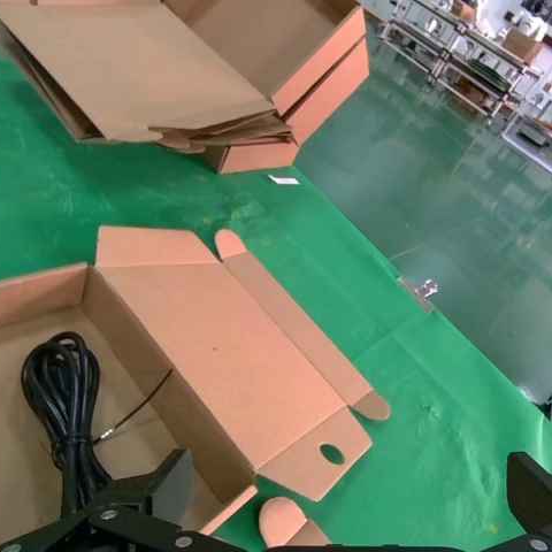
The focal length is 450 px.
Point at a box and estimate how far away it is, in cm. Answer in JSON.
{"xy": [518, 43], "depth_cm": 480.9}
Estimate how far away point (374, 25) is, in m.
6.088
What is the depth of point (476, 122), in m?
5.328
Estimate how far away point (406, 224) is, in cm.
262.2
